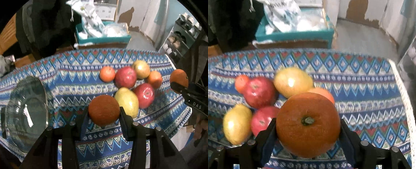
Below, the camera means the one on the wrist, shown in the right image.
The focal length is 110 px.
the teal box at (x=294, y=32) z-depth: 17.0 inches
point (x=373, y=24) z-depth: 54.6 inches
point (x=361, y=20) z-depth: 53.7 inches
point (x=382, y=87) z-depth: 10.5 inches
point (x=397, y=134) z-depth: 7.5 inches
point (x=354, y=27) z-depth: 50.5 inches
